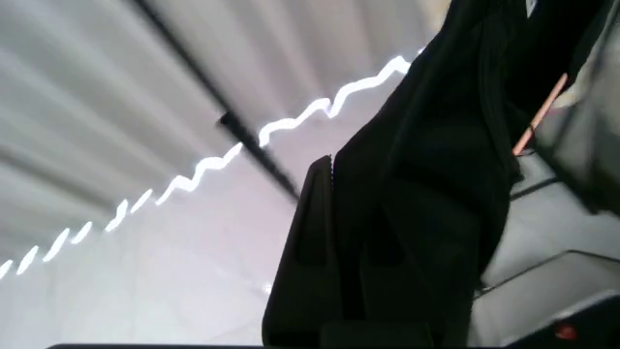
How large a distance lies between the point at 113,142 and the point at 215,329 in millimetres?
820

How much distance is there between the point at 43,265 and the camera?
1581 mm

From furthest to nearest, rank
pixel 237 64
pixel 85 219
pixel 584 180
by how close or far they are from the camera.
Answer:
pixel 85 219
pixel 237 64
pixel 584 180

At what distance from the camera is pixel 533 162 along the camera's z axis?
103.6 cm

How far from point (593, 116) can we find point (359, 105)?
81.2cm

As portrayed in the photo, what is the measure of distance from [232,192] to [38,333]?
1.069 metres

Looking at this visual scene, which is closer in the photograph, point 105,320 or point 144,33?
point 144,33

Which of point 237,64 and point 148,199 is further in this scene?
point 148,199

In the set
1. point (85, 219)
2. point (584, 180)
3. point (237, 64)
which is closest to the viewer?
point (584, 180)

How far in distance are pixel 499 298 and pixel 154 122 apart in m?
1.261

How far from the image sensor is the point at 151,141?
4.252 feet

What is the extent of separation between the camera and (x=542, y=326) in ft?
2.078

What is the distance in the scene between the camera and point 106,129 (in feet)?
3.875

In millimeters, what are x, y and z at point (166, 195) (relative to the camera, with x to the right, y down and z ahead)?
(-684, 95, 1532)

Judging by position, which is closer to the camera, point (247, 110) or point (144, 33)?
point (144, 33)

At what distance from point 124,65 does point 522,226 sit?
53.99 inches

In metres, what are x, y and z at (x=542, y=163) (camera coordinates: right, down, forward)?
(0.764, -0.041, 1.004)

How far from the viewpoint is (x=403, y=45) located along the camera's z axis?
1297mm

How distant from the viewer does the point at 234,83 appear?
3.995 ft

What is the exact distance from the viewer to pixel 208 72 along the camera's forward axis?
1142mm

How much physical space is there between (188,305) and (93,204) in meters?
0.694

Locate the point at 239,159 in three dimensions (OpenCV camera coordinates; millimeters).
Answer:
(-312, -77, 1474)

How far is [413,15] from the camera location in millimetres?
1195
